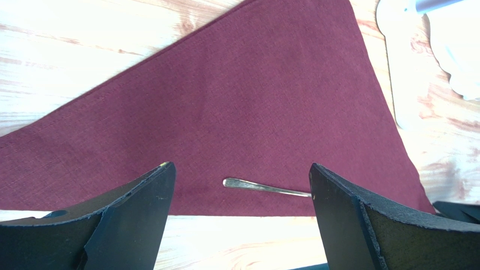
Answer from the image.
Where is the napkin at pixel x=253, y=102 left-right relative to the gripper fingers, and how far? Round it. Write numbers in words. One centimetre to the right
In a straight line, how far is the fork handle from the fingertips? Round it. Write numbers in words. Sixteen centimetres
